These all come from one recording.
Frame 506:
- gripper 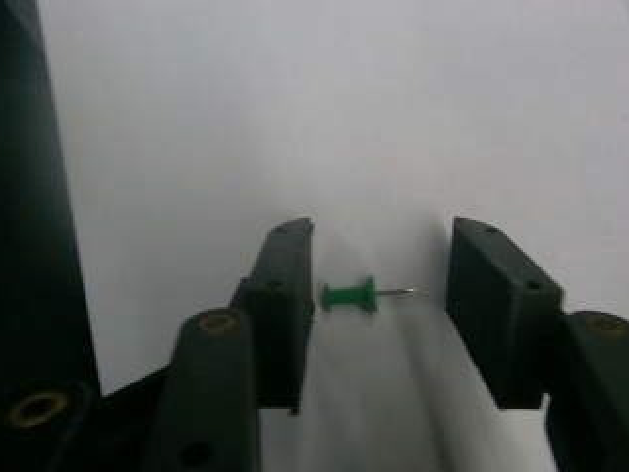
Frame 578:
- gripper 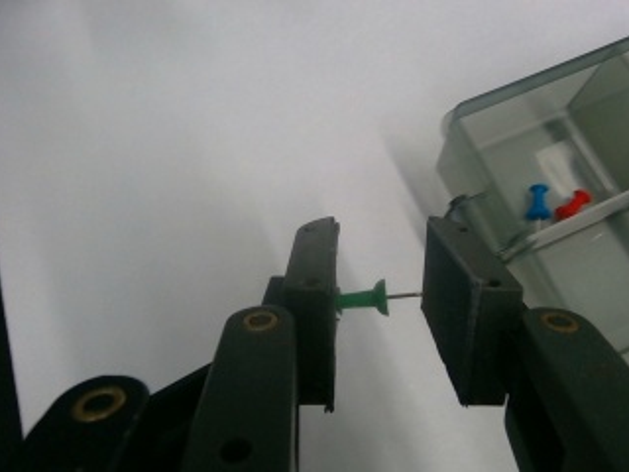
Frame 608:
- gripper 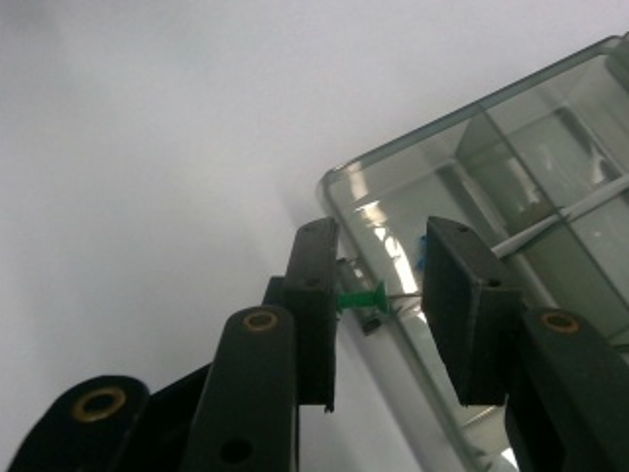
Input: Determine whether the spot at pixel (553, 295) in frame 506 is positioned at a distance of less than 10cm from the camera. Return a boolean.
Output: true
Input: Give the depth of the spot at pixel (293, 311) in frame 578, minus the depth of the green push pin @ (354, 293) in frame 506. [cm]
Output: -3.4cm
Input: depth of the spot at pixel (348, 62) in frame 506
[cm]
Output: 12.3cm
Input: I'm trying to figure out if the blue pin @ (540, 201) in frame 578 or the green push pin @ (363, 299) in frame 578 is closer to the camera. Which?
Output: the green push pin
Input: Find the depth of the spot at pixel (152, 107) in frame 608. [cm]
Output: 20.7cm
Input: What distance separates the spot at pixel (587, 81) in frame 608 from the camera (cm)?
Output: 18.1cm
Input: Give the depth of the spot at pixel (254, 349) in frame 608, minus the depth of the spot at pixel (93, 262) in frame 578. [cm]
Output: -11.8cm
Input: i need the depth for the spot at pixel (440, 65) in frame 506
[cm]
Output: 12.0cm
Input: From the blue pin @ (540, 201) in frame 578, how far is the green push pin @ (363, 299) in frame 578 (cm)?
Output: 10.8cm
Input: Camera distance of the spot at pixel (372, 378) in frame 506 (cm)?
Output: 10.6cm
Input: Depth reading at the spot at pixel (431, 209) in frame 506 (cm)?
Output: 11.3cm
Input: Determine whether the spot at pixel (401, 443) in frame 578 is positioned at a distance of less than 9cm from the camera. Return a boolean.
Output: false
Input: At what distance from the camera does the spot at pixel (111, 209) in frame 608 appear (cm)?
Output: 19.2cm
